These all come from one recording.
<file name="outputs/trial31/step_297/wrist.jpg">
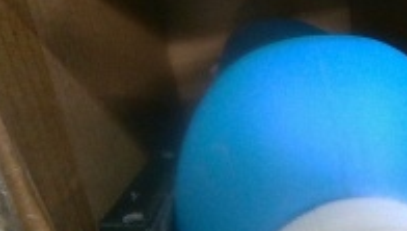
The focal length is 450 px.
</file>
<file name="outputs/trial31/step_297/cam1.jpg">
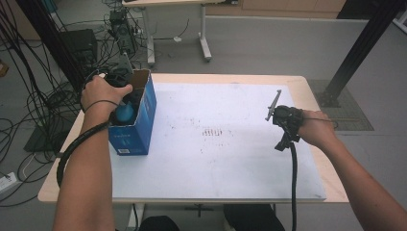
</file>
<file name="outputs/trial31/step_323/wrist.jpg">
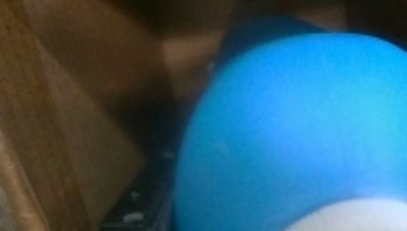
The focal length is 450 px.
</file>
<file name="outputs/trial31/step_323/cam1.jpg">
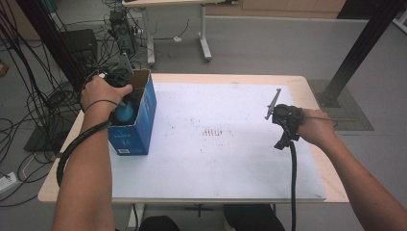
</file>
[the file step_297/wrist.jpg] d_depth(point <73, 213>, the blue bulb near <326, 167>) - 22 mm
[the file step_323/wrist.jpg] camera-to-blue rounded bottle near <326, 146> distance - 68 mm
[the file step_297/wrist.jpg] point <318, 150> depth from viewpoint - 69 mm
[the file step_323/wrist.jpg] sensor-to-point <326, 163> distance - 67 mm
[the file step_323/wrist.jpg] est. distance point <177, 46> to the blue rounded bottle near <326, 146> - 182 mm
